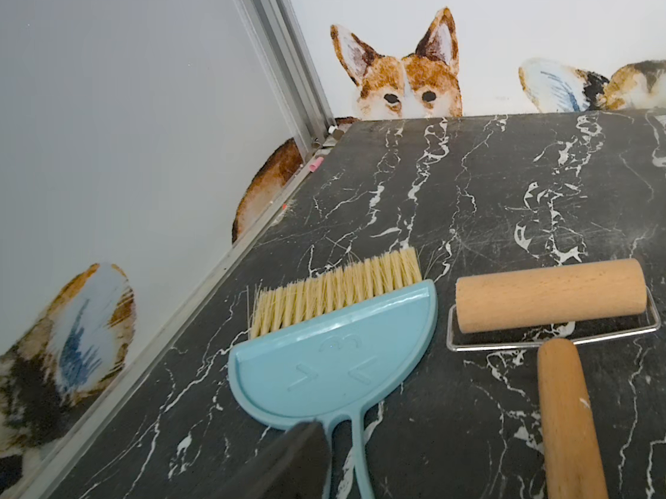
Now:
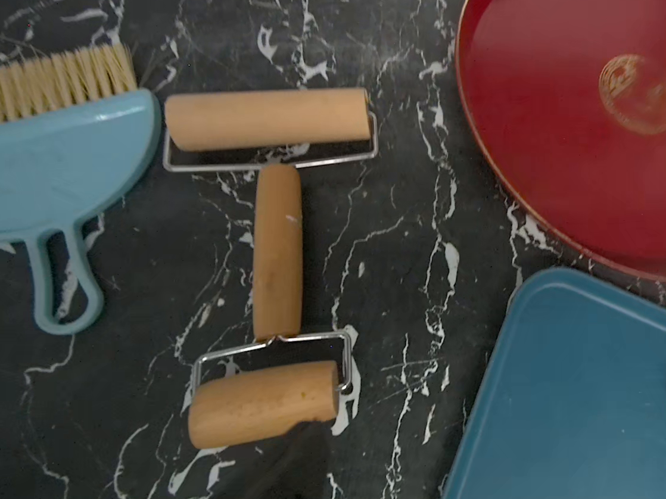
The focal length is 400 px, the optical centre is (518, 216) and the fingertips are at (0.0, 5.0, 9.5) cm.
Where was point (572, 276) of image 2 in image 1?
out of view
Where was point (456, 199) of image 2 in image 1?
out of view
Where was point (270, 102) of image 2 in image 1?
[549, 276]
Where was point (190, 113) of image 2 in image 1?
[475, 291]
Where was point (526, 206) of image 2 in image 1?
out of view
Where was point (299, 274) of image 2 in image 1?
[604, 485]
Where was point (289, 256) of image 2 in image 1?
[592, 453]
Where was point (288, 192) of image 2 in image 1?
[575, 371]
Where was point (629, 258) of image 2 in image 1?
out of view
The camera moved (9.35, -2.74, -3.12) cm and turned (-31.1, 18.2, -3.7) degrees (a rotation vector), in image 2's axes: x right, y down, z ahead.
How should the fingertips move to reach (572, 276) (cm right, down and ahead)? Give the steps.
Same point in image 1: out of view, so can't triangulate
Depth ≈ 25.9 cm
Right of the camera ≈ 3.5 cm
Down from the camera ≈ 3.7 cm
Offset = (right, down, depth) - fingertips = (3.5, 3.7, 25.9) - (0.0, 5.0, 9.5) = (3.5, -1.3, 16.4) cm
Would closing now pinch that exact spot? no
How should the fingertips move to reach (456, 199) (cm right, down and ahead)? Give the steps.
Same point in image 1: out of view, so can't triangulate
Depth ≈ 26.9 cm
Right of the camera = (x - centre x) × depth / focal length = (456 - 518) × 26.9 / 400 = -4.2 cm
Down from the camera = (y - centre y) × depth / focal length = (199 - 216) × 26.9 / 400 = -1.1 cm
Offset = (right, down, depth) - fingertips = (-4.2, -1.1, 26.9) - (0.0, 5.0, 9.5) = (-4.2, -6.1, 17.4) cm
Would closing now pinch that exact spot? no
